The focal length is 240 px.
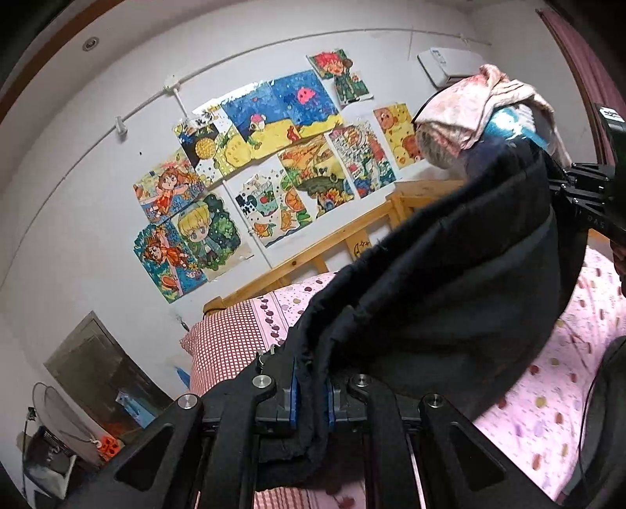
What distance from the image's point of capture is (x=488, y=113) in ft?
1.383

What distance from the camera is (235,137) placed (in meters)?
0.933

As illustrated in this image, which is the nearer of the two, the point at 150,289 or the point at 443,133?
the point at 443,133

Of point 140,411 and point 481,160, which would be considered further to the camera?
point 140,411

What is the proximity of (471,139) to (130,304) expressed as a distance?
157.5 centimetres

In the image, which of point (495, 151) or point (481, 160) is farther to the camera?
point (481, 160)

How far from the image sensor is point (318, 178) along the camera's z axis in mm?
1093

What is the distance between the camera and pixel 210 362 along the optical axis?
0.504 meters

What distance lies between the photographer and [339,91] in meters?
0.981

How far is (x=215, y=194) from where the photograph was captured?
988 mm

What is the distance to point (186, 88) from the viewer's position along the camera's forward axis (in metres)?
0.784

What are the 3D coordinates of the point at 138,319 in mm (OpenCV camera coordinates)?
(-906, 252, 1034)

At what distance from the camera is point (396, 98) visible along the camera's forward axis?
1.057m

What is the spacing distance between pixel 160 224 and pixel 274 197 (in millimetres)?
549

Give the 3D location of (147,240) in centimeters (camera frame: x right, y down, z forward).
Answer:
(-76.1, -14.6, 95.1)

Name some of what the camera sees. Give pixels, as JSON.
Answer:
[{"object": "black garment", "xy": [450, 274]}]

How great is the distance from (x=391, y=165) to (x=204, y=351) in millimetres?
1222
